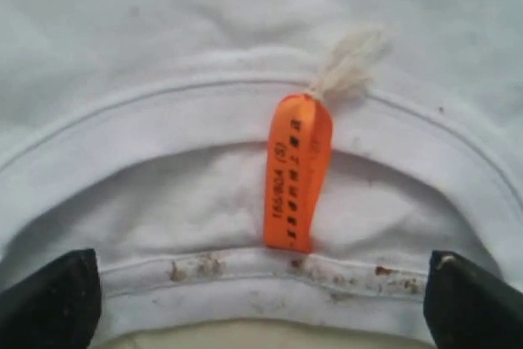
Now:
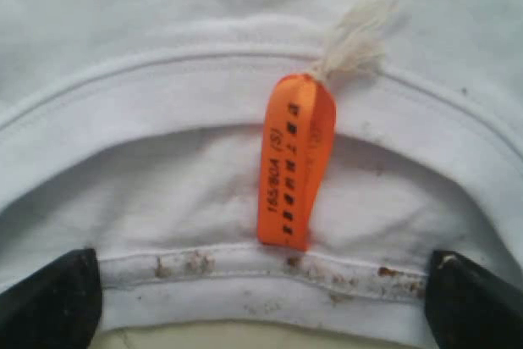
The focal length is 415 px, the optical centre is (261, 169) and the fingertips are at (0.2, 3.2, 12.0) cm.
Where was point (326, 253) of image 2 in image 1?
[327, 256]
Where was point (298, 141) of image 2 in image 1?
[300, 153]
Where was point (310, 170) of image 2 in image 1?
[311, 179]
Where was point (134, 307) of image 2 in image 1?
[150, 311]
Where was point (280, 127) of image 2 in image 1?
[284, 141]
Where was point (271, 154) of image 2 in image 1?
[276, 165]
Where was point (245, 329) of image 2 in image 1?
[250, 328]
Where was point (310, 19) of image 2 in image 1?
[306, 49]
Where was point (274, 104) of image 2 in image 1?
[278, 121]
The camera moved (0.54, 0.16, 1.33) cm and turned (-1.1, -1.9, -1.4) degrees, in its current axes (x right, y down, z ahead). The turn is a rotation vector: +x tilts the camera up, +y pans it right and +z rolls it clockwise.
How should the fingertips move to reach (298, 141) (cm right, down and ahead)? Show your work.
Match in image 1: (300, 153)
Lens distortion: small
Without the rotation = (300, 153) rotated by (1.1, 1.9, 1.4) degrees = (314, 146)
Disparity in x = 314 - 298 = 16 px
Pixels from centre = 314 - 261 = 53 px
Depth = (focal length * move right - pixels from centre * move ahead) / disparity = (415 * 0.54 - 53 * 1.33) / 16 = (224.1 - 70.49) / 16 = 153.61 / 16 = 9.6 cm
Right of the camera = (x - centre x) * depth / focal length = (298 - 261) * 9.6 / 415 = 0.9 cm
Down from the camera = (y - centre y) * depth / focal length = (141 - 169) * 9.6 / 415 = -0.6 cm
Offset = (right, down, depth) - fingertips = (0.9, -0.6, 9.6) - (0.2, 3.2, 12.0) = (0.7, -3.8, -2.4) cm
If I closed now, would that point be between the fingertips? no
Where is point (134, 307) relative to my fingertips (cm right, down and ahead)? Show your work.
Match in image 1: (150, 311)
Lens distortion: small
Without the rotation = (150, 311) rotated by (1.1, 1.9, 1.4) degrees = (162, 298)
Disparity in x = 162 - 134 = 28 px
Pixels from centre = 162 - 261 = -99 px
Depth = (focal length * move right - pixels from centre * move ahead) / disparity = (415 * 0.54 - (-99) * 1.33) / 28 = (224.1 - (-131.67)) / 28 = 355.77 / 28 = 12.7 cm
Right of the camera = (x - centre x) * depth / focal length = (134 - 261) * 12.7 / 415 = -3.9 cm
Down from the camera = (y - centre y) * depth / focal length = (307 - 169) * 12.7 / 415 = 4.2 cm
Offset = (right, down, depth) - fingertips = (-3.9, 4.2, 12.7) - (0.2, 3.2, 12.0) = (-4.1, 1.0, 0.7) cm
If I closed now, would that point be between the fingertips? maybe
